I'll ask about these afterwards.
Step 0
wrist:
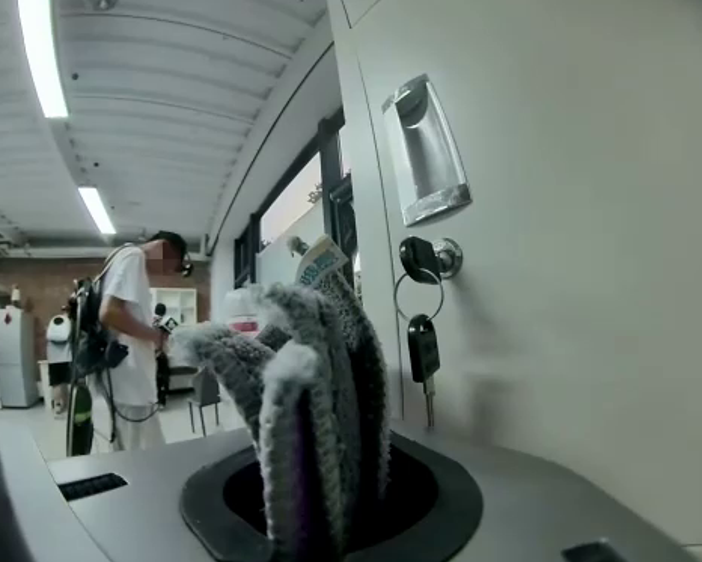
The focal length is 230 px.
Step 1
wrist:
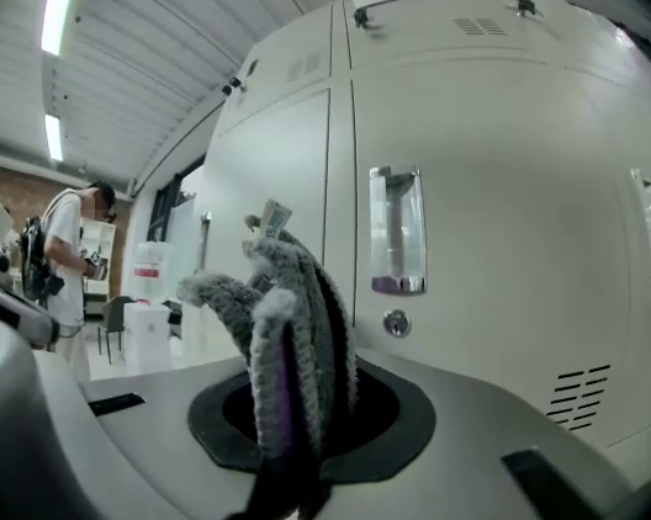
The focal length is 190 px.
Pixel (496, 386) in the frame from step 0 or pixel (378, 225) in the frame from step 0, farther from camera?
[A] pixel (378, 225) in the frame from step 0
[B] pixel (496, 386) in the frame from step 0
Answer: [A]
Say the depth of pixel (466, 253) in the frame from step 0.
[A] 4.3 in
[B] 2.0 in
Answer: [A]
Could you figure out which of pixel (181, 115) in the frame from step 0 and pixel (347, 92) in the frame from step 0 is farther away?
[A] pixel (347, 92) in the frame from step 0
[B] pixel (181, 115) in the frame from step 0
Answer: [B]
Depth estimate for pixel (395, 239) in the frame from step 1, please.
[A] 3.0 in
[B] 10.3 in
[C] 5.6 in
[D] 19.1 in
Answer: [C]
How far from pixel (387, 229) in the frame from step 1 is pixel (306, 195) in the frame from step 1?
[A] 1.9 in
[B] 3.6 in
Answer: [B]
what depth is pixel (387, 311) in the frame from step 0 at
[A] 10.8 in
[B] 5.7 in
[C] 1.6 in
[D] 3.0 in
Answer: [B]
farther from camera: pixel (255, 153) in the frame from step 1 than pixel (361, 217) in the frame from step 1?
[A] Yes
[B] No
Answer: [A]
